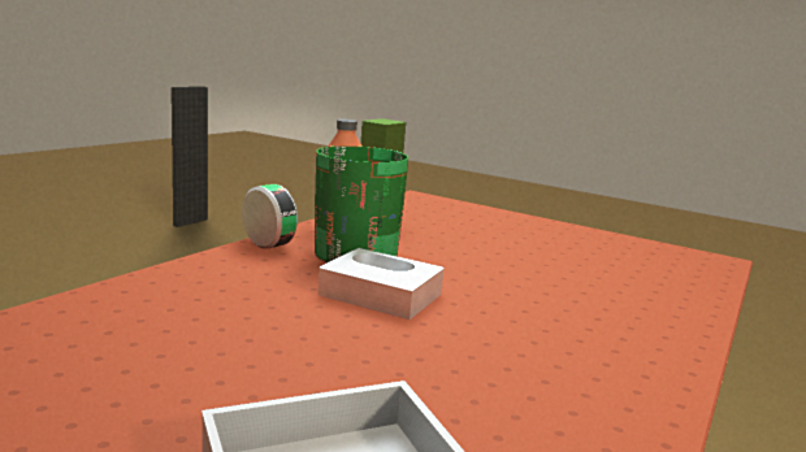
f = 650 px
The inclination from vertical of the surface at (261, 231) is 0°.
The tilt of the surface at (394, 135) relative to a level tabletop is 90°.
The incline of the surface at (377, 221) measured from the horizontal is 88°.
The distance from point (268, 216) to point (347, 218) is 4.6in.
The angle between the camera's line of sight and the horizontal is 16°.
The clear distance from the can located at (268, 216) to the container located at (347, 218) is 0.9in.
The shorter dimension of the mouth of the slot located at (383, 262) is 1.7in.
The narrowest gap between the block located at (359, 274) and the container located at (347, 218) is 0.6in.
